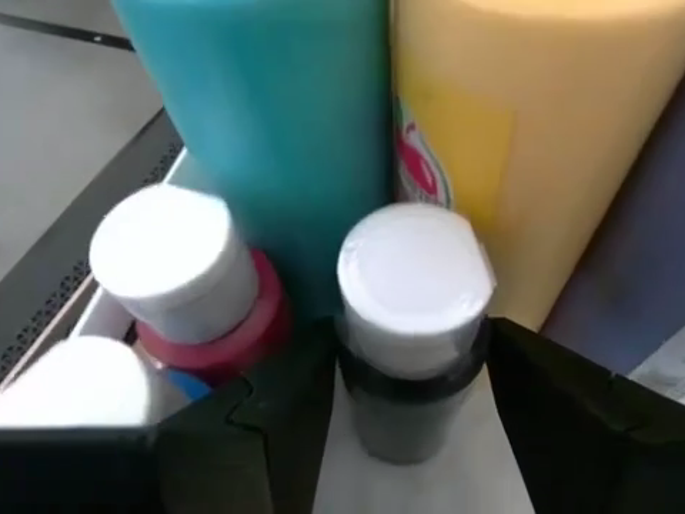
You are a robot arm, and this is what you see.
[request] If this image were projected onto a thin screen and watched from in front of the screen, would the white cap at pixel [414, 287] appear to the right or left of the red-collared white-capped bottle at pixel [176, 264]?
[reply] Right
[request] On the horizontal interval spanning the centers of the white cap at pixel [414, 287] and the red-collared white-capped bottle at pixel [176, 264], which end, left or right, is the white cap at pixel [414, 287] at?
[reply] Right
